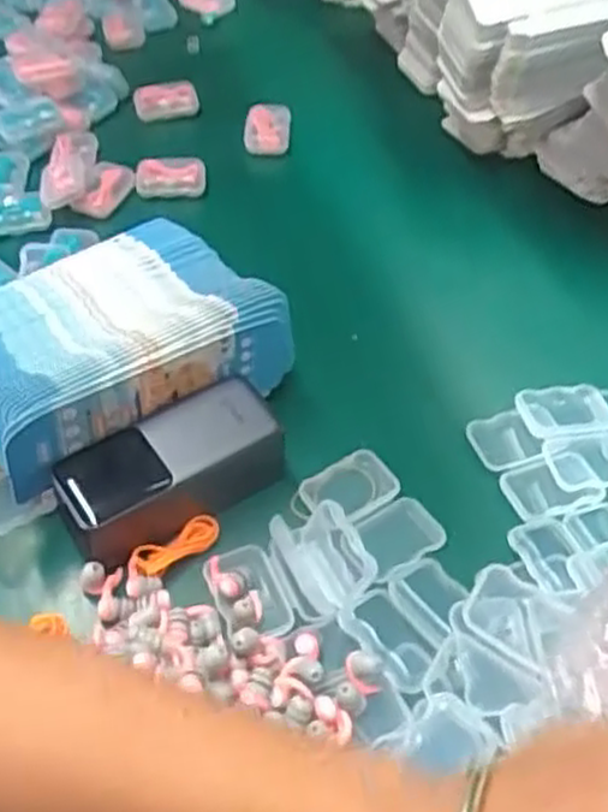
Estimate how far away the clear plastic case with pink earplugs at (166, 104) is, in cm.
80.4
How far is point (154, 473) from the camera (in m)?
0.492
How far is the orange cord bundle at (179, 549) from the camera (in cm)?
50.7
